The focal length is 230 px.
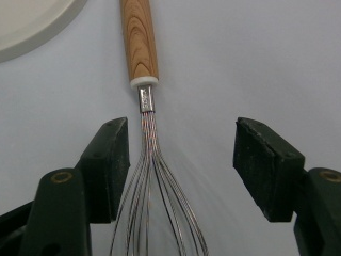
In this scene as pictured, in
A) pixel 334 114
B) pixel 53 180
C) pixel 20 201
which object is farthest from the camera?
pixel 334 114

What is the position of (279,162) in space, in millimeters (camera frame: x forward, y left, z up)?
(73, -34, -11)

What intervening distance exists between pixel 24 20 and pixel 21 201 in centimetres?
13.3

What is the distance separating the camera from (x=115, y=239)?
158mm

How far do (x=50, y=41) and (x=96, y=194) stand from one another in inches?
6.30

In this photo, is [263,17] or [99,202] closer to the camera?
[99,202]

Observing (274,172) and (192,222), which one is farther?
(192,222)

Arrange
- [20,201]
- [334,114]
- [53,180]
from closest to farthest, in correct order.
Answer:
1. [53,180]
2. [20,201]
3. [334,114]

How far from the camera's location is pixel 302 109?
0.18 meters

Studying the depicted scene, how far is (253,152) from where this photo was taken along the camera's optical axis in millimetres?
89

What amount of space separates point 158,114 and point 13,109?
0.11 meters

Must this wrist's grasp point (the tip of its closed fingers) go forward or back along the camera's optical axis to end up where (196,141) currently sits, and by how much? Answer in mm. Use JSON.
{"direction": "forward", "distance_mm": 62}

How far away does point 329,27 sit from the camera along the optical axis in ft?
0.66

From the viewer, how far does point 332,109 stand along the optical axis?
18.5 cm

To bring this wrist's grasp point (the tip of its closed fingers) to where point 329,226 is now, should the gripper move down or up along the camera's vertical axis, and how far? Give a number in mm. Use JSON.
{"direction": "down", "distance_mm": 17}

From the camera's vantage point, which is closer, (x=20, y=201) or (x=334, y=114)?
(x=20, y=201)

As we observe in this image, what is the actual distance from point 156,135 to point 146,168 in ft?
0.08

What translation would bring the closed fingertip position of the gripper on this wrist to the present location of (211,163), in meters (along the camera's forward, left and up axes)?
(0.059, -0.022, -0.020)

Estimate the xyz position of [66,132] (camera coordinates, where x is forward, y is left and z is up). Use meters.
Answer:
(0.170, 0.077, -0.003)

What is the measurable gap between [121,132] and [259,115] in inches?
4.88

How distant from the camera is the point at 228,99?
182mm

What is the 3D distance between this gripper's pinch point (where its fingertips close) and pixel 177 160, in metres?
0.06

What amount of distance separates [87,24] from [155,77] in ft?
0.26

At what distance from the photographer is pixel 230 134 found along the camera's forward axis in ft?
0.58

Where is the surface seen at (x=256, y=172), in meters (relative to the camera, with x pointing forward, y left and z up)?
(0.087, -0.032, -0.017)

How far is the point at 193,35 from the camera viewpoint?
0.19 m

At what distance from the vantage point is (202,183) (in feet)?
0.55
